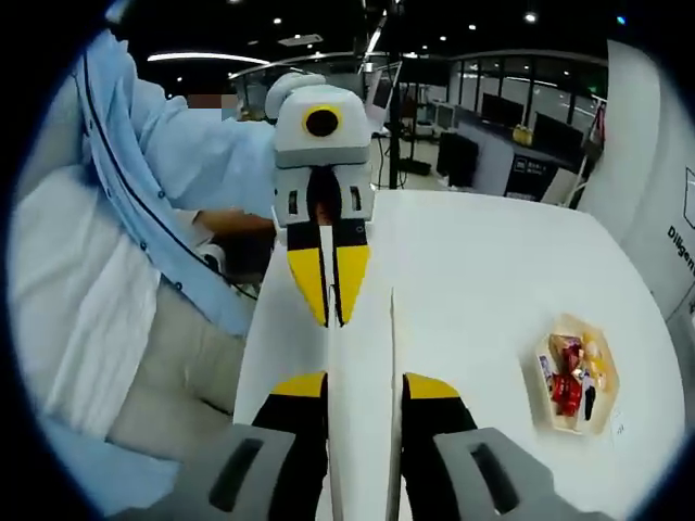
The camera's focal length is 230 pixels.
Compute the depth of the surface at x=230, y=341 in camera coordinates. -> Somewhere near 305 millimeters.
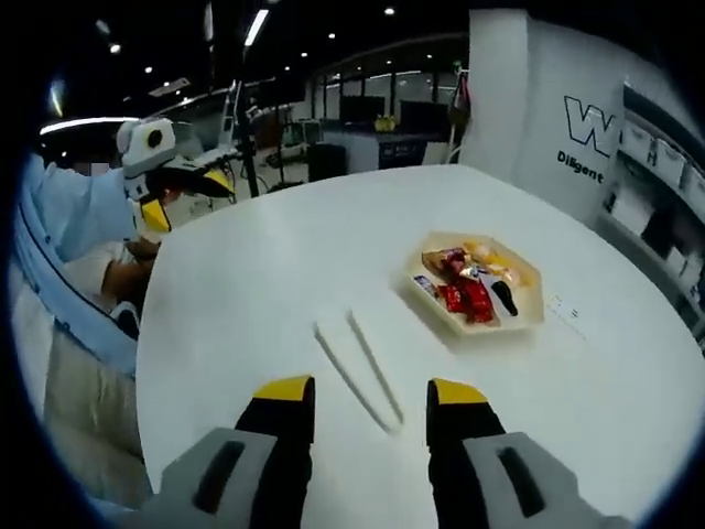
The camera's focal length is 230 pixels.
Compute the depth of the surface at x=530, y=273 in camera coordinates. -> Somewhere near 298 millimeters.
